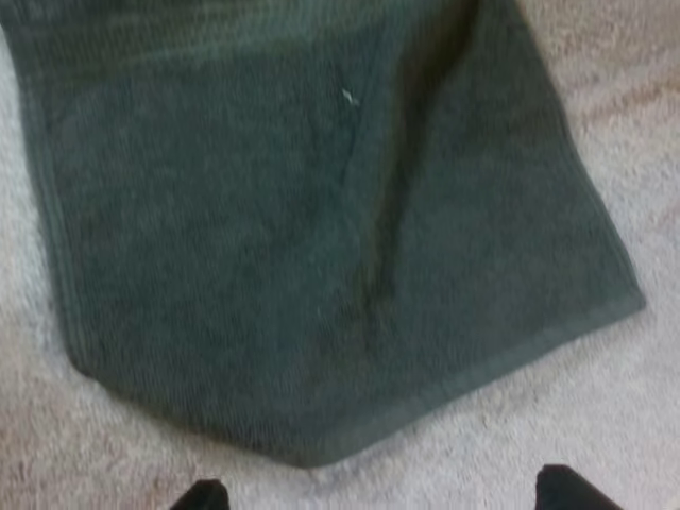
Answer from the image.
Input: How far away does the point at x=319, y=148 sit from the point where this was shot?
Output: Approximately 11.3 in.
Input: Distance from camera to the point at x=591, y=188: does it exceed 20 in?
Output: No.
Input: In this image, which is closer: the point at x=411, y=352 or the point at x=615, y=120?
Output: The point at x=411, y=352.
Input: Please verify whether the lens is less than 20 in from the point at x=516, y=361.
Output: Yes.
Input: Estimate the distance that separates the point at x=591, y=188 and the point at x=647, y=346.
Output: Approximately 3.3 in.
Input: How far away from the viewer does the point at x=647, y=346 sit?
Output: Approximately 12.6 in.
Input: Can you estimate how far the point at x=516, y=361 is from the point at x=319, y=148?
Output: Approximately 5.2 in.
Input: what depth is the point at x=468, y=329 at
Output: Approximately 11.6 in.
